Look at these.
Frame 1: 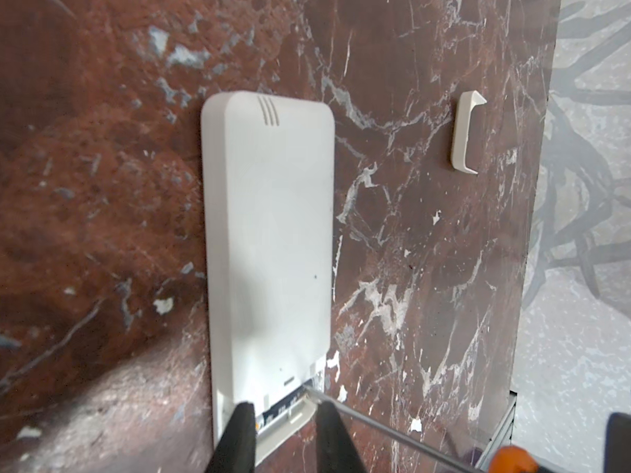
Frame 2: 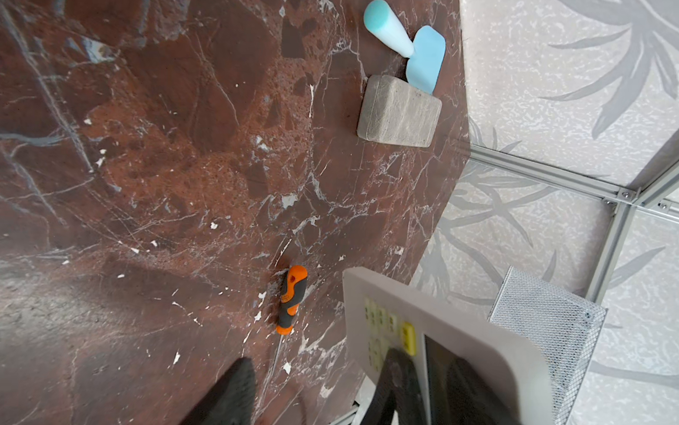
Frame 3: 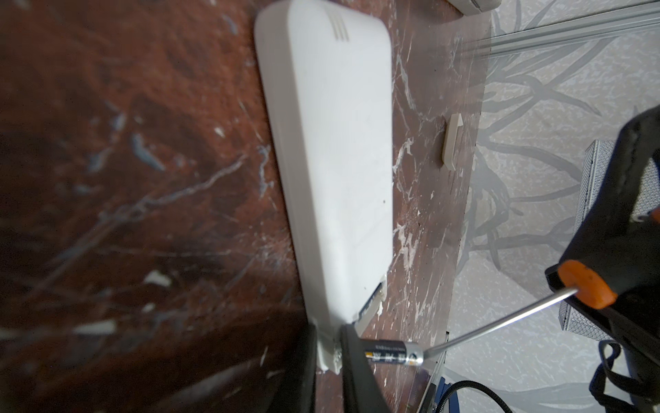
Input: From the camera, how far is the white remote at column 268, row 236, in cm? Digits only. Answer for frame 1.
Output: 11.5
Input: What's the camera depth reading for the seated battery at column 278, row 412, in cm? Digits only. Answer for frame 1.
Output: 13.6
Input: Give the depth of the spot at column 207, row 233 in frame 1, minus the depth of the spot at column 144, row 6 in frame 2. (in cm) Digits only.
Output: -4.6
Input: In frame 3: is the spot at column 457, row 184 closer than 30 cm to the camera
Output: no
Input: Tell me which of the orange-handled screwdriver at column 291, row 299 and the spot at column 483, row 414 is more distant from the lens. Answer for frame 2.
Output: orange-handled screwdriver at column 291, row 299
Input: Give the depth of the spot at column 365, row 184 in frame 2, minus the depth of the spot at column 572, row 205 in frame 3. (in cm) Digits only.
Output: -11.9
